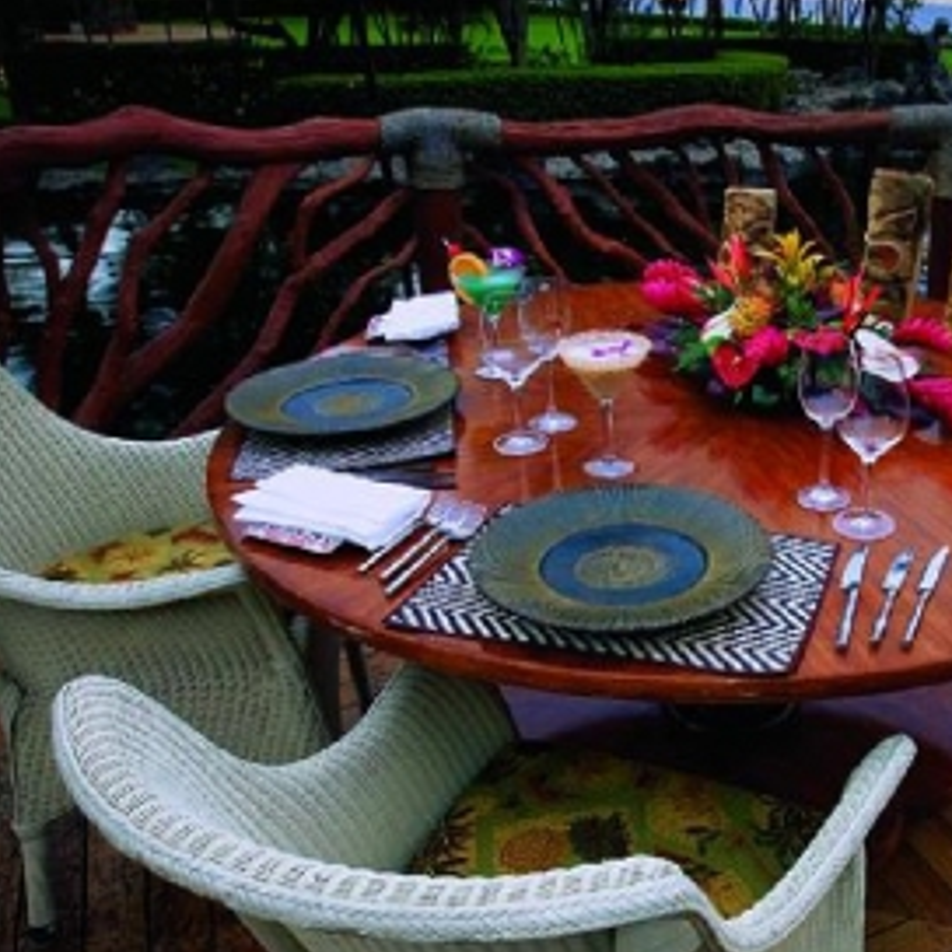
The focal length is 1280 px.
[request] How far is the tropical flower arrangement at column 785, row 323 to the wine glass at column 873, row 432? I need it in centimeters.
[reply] 31.3 centimeters
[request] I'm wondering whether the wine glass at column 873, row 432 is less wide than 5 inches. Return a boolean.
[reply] true
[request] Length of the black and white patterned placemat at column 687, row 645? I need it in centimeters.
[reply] 41.4 centimeters
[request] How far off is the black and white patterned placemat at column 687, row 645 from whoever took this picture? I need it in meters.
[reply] 1.196 meters
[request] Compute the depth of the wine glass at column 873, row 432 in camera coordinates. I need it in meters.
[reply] 1.366 meters
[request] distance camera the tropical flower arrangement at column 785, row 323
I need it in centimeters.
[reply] 163.3 centimeters
